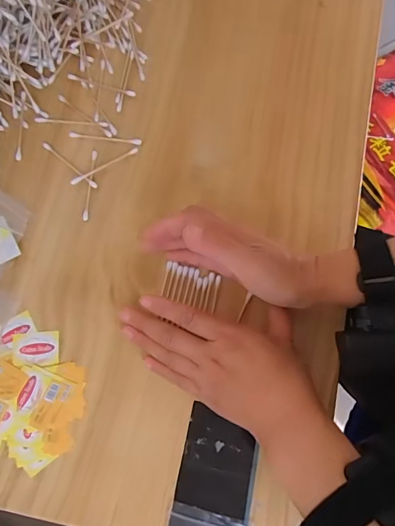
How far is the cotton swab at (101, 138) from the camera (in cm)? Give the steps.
Opposite edges: (68, 135), (142, 142)
Actual size ~ 7.3 cm
Apparent size = sqrt((142 - 68)**2 + (142 - 135)**2) = 74 px
Focal length ~ 390 px
Distance from the camera = focal length * actual size / apparent size = 390 * 7.3 / 74 = 38.5 cm
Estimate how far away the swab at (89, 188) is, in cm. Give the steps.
Opposite edges: (95, 149), (87, 221)
Actual size ~ 6.9 cm
Apparent size = sqrt((95 - 87)**2 + (221 - 149)**2) = 72 px
Distance from the camera = focal length * actual size / apparent size = 390 * 6.9 / 72 = 37.4 cm
